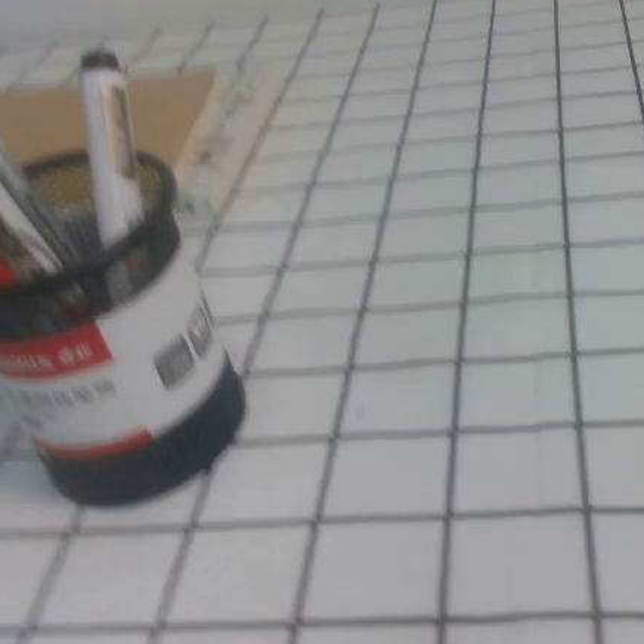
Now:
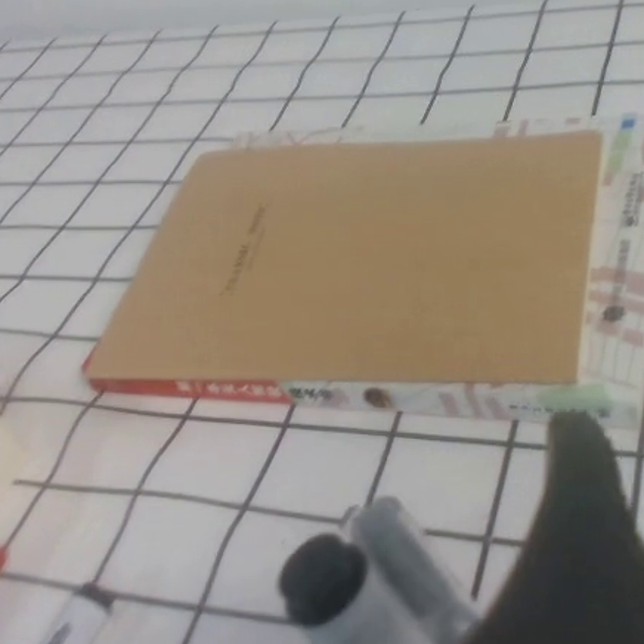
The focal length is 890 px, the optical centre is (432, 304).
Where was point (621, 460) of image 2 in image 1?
[199, 232]
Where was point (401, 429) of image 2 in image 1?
hidden
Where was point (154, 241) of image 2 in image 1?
out of view
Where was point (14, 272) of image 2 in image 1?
out of view
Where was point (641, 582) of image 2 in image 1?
on the gripper
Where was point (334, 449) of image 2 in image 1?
hidden
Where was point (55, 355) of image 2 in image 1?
out of view
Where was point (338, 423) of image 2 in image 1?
hidden
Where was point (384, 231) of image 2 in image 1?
[54, 129]
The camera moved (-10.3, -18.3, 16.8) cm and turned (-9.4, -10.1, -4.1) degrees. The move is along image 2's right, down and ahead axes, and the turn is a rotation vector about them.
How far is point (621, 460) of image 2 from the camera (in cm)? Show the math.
In image 1: (199, 232)
Lens distortion: small
With the camera's turn undone = (199, 232) rotated by (9.4, 10.1, 4.1) degrees = (368, 75)
Disparity in y = 75 - 460 = -385 px
Pixels from centre = 75 - 304 = -229 px
Depth = (focal length * move down - pixels from centre * move ahead) / disparity = (890 * (-18.3) - (-229) * 16.8) / (-385) = (-16287 - (-3847.2)) / (-385) = -12439.8 / (-385) = 32.3 cm
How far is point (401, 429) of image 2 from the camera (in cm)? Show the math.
In image 1: hidden, so can't triangulate
Estimated depth ~ 35.5 cm
